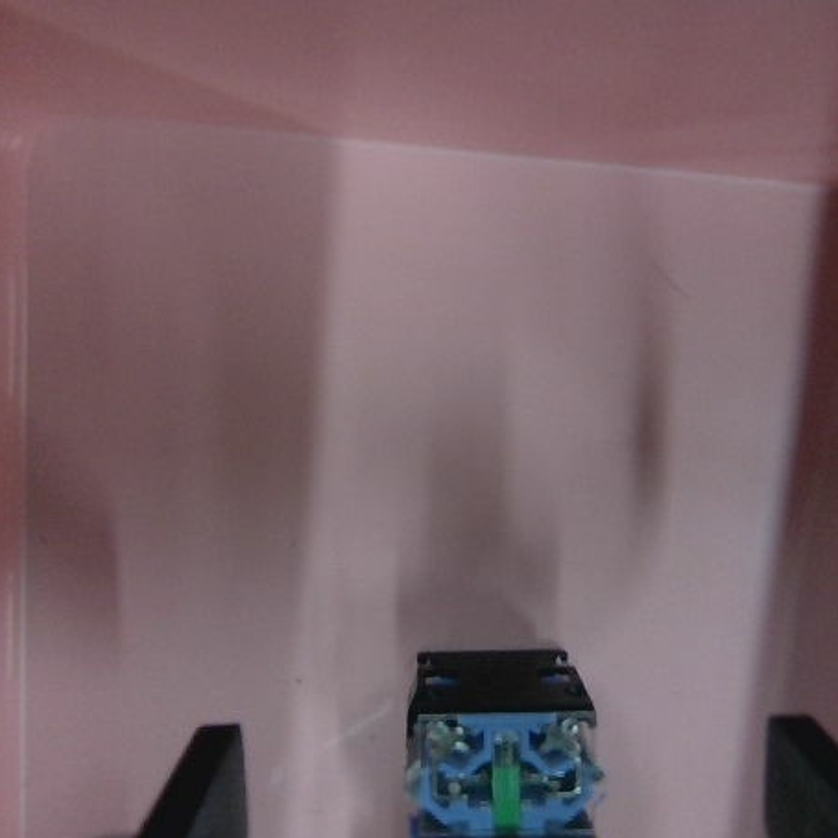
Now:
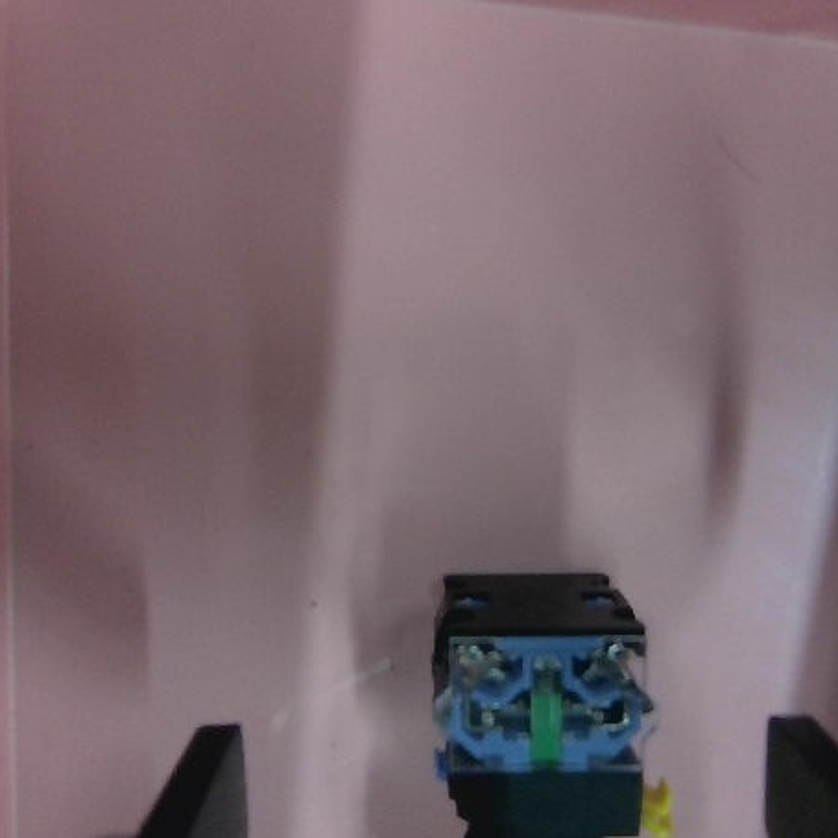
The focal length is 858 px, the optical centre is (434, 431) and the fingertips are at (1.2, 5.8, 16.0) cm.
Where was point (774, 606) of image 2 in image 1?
[719, 677]
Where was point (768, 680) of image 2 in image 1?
[716, 745]
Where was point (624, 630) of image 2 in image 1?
[575, 706]
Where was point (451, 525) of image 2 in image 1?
[423, 605]
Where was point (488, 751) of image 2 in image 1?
[454, 818]
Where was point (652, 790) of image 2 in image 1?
out of view
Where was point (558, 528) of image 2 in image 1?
[519, 609]
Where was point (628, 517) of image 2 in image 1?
[583, 598]
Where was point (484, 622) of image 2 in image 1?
[449, 701]
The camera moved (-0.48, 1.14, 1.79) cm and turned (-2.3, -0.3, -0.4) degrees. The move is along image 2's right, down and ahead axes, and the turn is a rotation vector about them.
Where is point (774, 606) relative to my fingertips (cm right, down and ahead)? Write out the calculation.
Match in image 1: (719, 677)
Lens distortion: small
With the camera's turn undone = (719, 677) rotated by (2.3, 0.3, 0.4) degrees = (719, 642)
Disparity in x = 719 - 774 = -55 px
Pixels from centre = 719 - 434 = 285 px
Depth = (focal length * move right - pixels from centre * move ahead) / disparity = (858 * (-0.48) - 285 * 1.79) / (-55) = (-411.84 - 510.15) / (-55) = -921.99 / (-55) = 16.8 cm
Right of the camera = (x - centre x) * depth / focal length = (774 - 434) * 16.8 / 858 = 6.7 cm
Down from the camera = (y - centre y) * depth / focal length = (606 - 431) * 16.8 / 858 = 3.4 cm
Offset = (right, down, depth) - fingertips = (6.7, 3.4, 16.8) - (1.2, 5.8, 16.0) = (5.5, -2.4, 0.8) cm
Between the fingers? no
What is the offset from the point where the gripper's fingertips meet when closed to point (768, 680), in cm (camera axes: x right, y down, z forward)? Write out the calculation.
Match in image 1: (716, 745)
Lens distortion: small
With the camera's turn undone = (716, 745) rotated by (2.3, 0.3, 0.4) degrees = (715, 709)
Disparity in x = 715 - 768 = -53 px
Pixels from centre = 715 - 434 = 281 px
Depth = (focal length * move right - pixels from centre * move ahead) / disparity = (858 * (-0.48) - 281 * 1.79) / (-53) = (-411.84 - 502.99) / (-53) = -914.83 / (-53) = 17.3 cm
Right of the camera = (x - centre x) * depth / focal length = (768 - 434) * 17.3 / 858 = 6.7 cm
Down from the camera = (y - centre y) * depth / focal length = (680 - 431) * 17.3 / 858 = 5.0 cm
Offset = (right, down, depth) - fingertips = (6.7, 5.0, 17.3) - (1.2, 5.8, 16.0) = (5.5, -0.8, 1.3) cm
Between the fingers? no
